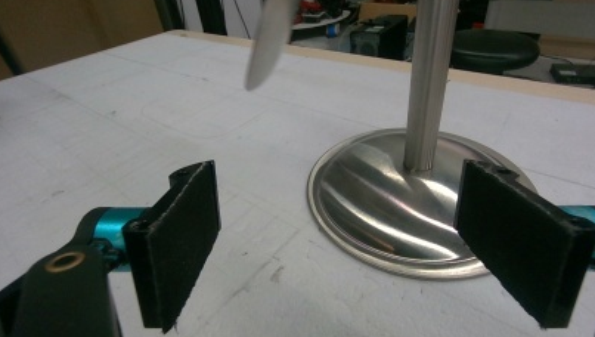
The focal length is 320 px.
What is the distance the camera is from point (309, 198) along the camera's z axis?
0.217 metres

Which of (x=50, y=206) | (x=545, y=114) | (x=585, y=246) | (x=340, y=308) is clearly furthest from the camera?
(x=545, y=114)

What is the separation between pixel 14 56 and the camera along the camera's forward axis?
4.923ft

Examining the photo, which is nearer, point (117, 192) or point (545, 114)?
point (117, 192)

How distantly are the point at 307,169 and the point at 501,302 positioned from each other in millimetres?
146

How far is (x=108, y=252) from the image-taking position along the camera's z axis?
0.069 metres

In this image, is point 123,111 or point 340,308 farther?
point 123,111

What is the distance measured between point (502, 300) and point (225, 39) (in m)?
0.581

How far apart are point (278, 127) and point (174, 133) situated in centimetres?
10.2

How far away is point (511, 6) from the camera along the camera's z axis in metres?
1.505

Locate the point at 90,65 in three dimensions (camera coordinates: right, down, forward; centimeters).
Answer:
(-34.7, -17.3, 54.1)

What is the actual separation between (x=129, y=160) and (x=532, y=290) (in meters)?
0.295

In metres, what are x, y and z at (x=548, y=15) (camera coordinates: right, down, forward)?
(1.149, -0.700, 1.431)

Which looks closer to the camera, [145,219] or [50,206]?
[145,219]

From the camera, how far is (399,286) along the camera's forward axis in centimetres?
16.0

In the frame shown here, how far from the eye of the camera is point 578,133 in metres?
0.246

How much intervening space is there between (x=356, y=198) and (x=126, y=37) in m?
2.007

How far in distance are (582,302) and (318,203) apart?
0.140m

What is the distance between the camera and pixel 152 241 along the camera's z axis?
0.065 meters

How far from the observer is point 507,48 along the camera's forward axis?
0.979 meters

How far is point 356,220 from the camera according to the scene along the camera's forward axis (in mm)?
192

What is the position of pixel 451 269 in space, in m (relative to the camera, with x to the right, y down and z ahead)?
(0.077, 0.051, 0.160)

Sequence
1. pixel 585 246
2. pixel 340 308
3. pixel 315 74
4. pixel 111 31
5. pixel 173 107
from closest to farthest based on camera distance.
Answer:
pixel 585 246
pixel 340 308
pixel 173 107
pixel 315 74
pixel 111 31
